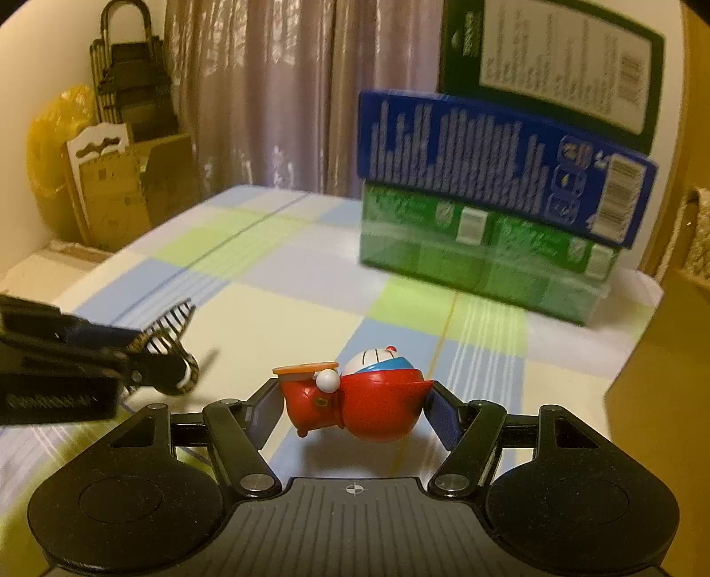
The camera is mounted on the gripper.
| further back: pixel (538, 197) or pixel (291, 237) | Pixel (291, 237) |
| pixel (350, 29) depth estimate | 36.1 inches |
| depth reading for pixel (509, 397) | 8.9 inches |
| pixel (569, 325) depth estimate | 11.7 inches |
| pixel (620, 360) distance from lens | 10.0 inches |
